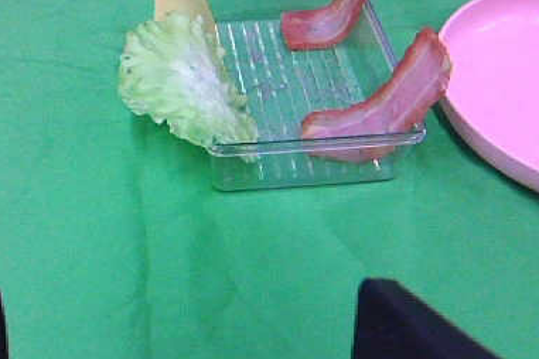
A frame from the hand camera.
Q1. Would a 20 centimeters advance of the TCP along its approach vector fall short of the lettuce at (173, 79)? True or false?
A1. true

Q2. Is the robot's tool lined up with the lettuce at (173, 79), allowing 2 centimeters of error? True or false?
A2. false

